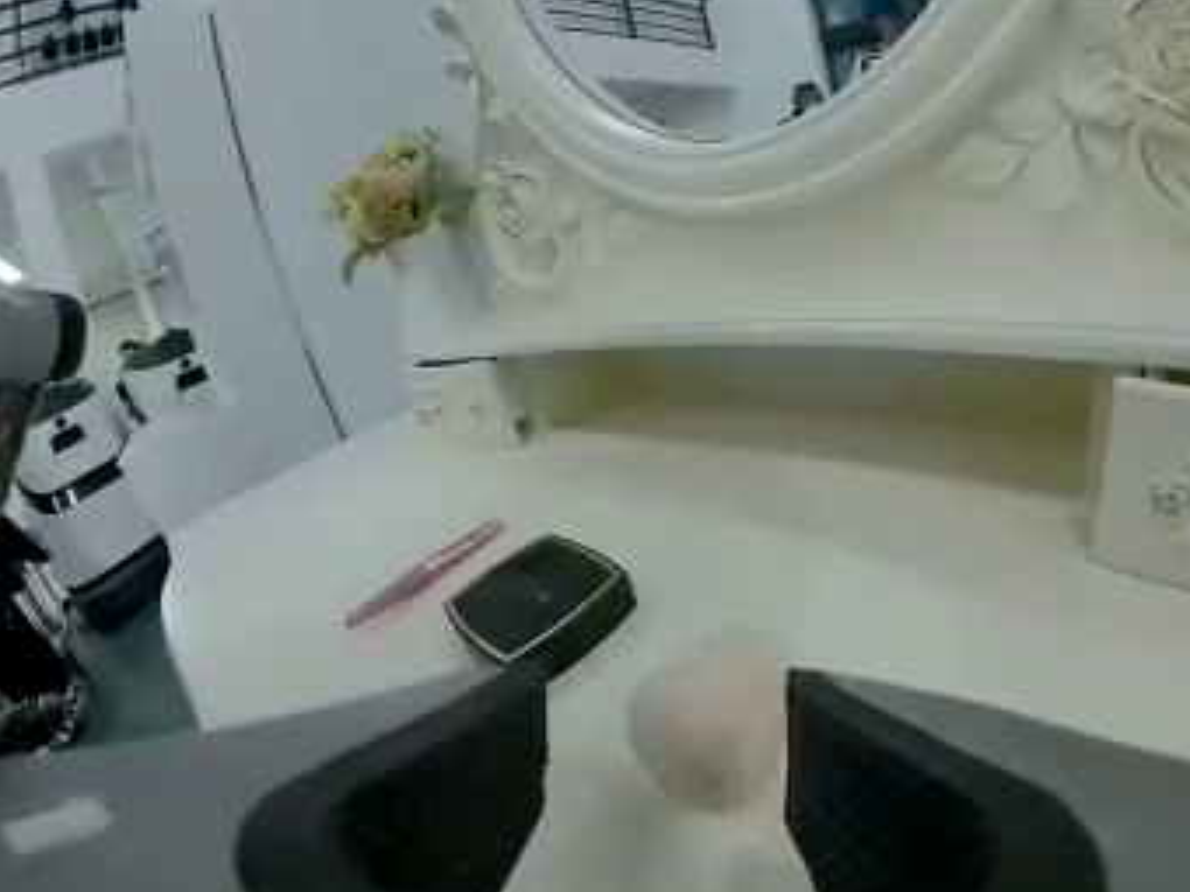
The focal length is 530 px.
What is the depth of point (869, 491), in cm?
25.4
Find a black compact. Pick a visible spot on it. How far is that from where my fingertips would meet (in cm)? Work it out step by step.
Where the fingertips would meet: at (631, 665), depth ≈ 10.7 cm
Black compact: at (551, 599), depth ≈ 20.4 cm
Ahead = object depth − fingertip depth = 20.4 − 10.7 = 9.7 cm
Right of the fingertips ≈ -3.8 cm
Down from the fingertips ≈ 2.1 cm
Total distance = √(ahead² + right² + down²) = √(9.7² + (-3.8)² + 2.1²) = 10.6 cm
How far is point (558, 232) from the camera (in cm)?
46.7
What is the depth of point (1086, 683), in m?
0.126
